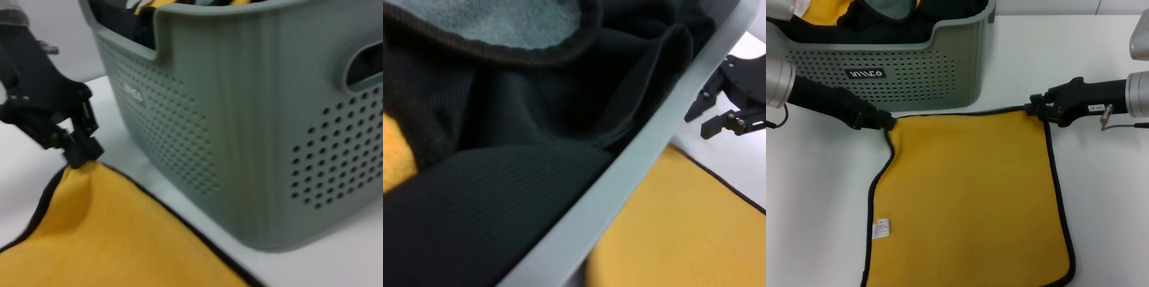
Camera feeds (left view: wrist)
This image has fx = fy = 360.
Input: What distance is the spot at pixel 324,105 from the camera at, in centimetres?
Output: Maybe 24.0 centimetres.
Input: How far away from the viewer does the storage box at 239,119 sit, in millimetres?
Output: Around 241 millimetres.
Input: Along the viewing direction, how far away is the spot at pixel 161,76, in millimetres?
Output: 287 millimetres or so.
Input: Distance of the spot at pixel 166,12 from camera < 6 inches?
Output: Nope.
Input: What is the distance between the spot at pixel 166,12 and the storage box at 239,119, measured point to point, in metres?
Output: 0.082 metres
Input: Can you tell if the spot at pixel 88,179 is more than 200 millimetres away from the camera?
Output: Yep.
